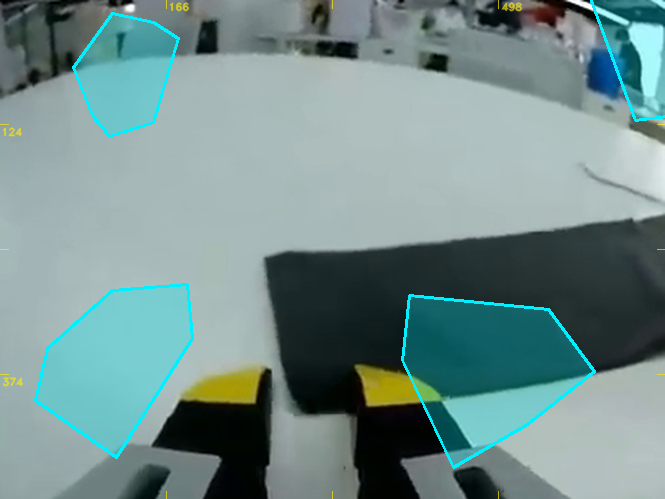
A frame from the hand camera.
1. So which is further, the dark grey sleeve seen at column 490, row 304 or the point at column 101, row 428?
The dark grey sleeve seen at column 490, row 304
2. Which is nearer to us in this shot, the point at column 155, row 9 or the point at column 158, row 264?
The point at column 158, row 264
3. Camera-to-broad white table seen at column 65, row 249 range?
About 187 mm
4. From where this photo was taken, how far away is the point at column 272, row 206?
About 245 mm
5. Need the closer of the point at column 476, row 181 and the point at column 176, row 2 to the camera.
The point at column 476, row 181
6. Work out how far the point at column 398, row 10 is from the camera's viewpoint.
About 1893 mm
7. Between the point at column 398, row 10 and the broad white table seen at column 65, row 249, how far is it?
About 2420 mm
